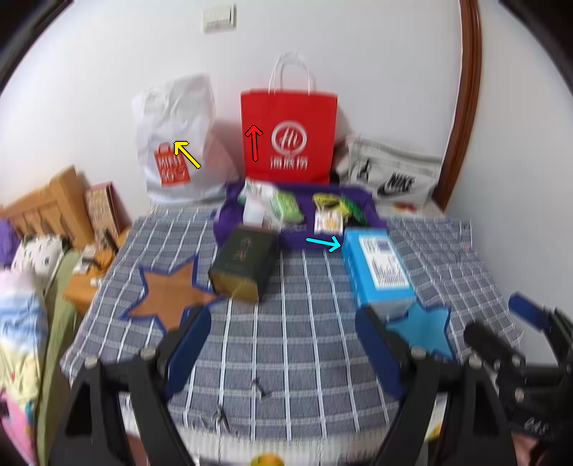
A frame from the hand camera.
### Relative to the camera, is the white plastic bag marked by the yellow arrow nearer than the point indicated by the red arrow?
yes

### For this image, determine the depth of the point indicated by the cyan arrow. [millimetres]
424

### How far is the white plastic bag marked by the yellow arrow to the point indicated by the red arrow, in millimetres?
186

